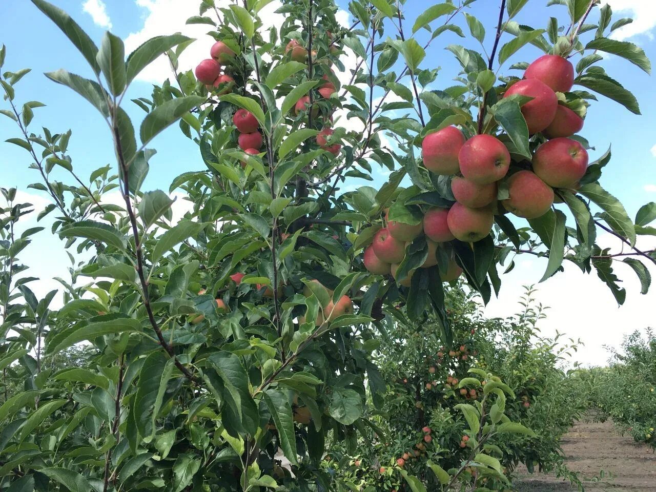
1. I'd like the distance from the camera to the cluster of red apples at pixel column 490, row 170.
83.2 centimeters or so.
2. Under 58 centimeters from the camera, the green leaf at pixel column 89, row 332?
No
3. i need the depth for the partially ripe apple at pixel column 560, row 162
84.9 centimeters or so.
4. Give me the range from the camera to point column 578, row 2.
I'd estimate 90.8 centimeters.
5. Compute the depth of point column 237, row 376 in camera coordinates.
83.4 centimeters from the camera.
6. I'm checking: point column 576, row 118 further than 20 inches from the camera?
Yes
